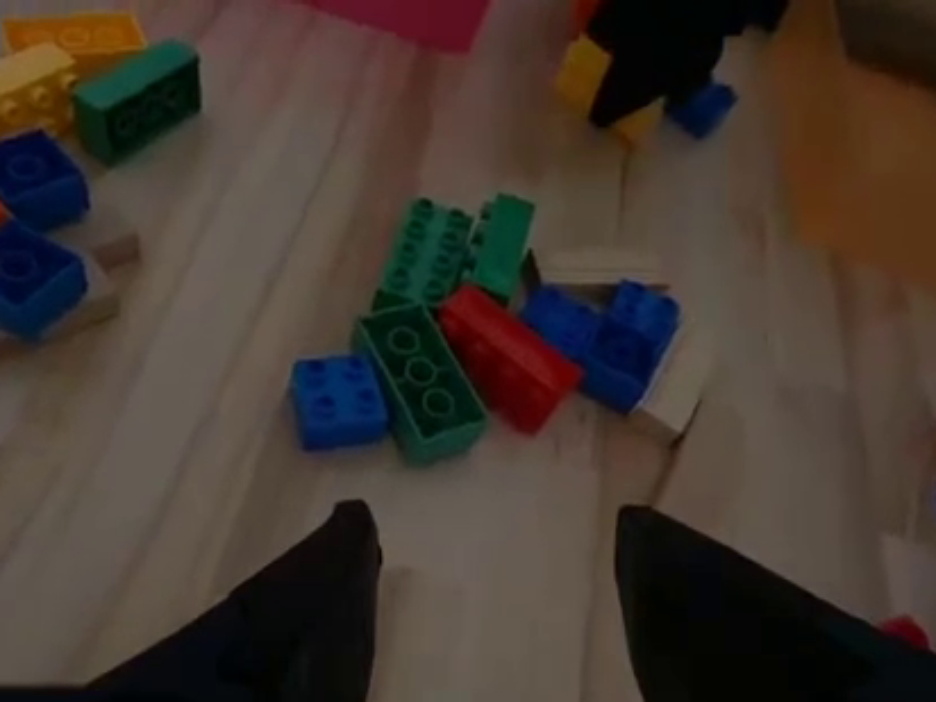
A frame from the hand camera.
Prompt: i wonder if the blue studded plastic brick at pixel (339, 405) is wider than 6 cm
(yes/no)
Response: no

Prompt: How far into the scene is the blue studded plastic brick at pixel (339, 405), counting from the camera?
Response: about 0.286 m

